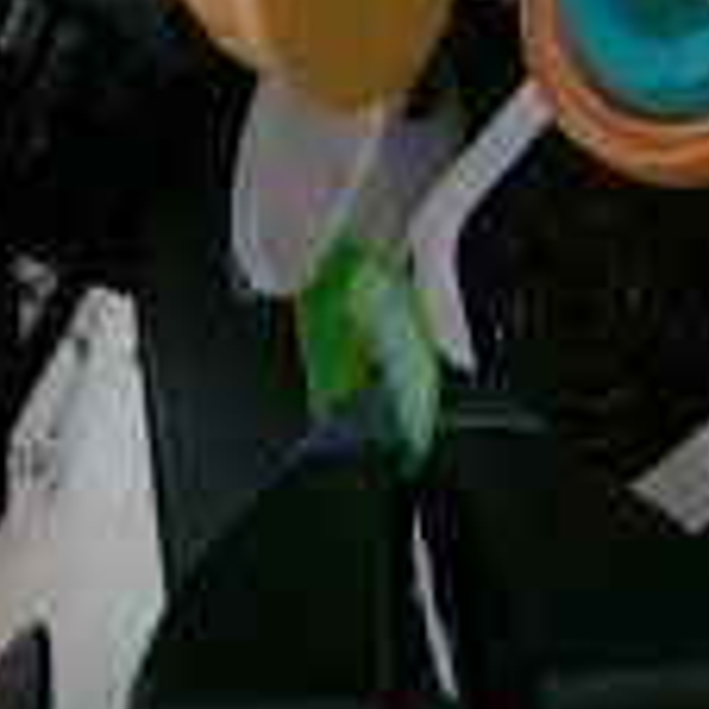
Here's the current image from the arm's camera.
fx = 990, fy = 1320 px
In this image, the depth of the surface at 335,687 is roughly 75 mm.
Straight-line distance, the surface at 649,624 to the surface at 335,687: 25 mm.
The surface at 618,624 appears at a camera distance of 79 mm.
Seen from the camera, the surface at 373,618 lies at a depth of 83 mm.
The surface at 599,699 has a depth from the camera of 74 mm.
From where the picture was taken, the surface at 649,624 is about 79 mm away.
